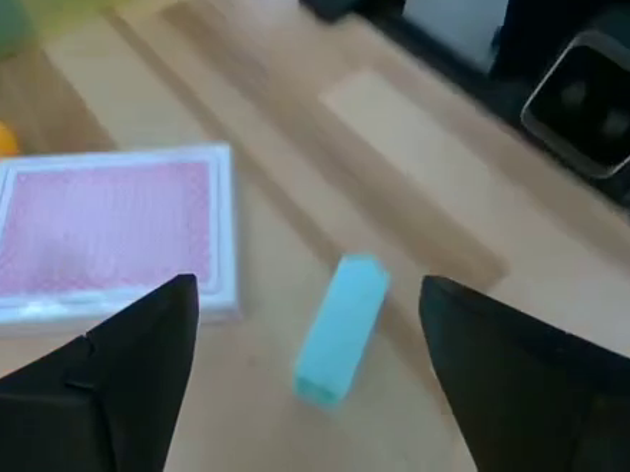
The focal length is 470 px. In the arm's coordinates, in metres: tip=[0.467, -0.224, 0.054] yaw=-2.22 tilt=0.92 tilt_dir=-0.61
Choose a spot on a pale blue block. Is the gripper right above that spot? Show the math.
Pale blue block: pixel (337, 341)
Going straight down, the gripper lands at: (313, 337)
Gap right in the picture ≈ 0.006 m
Gap up in the picture ≈ -0.002 m
Picture right, in the arm's axes = (cos(yaw), sin(yaw)) = (cos(-2.22), sin(-2.22)) = (-0.605, -0.797)
Picture up, in the arm's axes = (-sin(yaw), cos(yaw)) = (0.797, -0.605)
Move = gap right × picture right + gap up × picture up = 0.006 × (-0.605, -0.797) + (-0.002) × (0.797, -0.605) = (-0.005, -0.004) m
New position = tip + move = (0.467, -0.224) + (-0.005, -0.004) = (0.462, -0.228) m
Length of the move = √((-0.005)² + (-0.004)²) = 0.006 m
Lined up (within 0.02 m)? 0.006 < 0.02, so yes
